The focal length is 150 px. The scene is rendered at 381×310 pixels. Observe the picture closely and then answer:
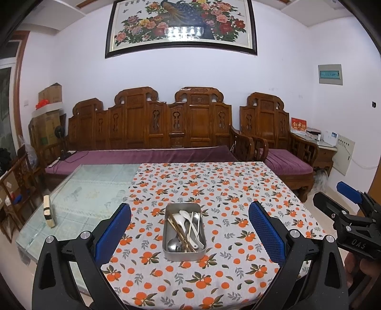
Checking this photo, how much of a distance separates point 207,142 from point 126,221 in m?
1.48

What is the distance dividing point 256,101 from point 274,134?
0.45m

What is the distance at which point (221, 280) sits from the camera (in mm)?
289

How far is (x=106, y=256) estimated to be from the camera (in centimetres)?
6.3

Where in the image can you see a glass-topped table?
(90,190)

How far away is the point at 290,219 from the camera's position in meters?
0.47

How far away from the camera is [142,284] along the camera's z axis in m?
0.27

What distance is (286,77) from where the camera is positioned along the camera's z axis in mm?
1345

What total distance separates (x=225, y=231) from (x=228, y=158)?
89.2 centimetres

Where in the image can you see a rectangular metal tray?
[167,248]

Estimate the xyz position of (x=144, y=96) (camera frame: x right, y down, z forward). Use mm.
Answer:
(-491, -717, 1425)

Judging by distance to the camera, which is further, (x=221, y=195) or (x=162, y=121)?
(x=162, y=121)

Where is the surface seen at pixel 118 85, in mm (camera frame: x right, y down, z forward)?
(-837, -889, 1384)

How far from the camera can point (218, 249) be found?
1.266 ft

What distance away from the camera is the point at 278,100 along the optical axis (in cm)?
144.3

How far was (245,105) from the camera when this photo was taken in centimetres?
150.9

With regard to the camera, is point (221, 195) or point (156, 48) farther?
point (156, 48)

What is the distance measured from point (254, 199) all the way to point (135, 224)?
0.51m

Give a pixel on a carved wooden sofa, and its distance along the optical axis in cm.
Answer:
(152, 134), 151.5 cm

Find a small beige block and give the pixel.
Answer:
(49, 211)

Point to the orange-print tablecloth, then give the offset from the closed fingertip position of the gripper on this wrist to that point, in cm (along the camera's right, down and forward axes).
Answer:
(214, 190), offset (11.6, 9.8, 54.3)

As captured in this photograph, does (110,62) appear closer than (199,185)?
No
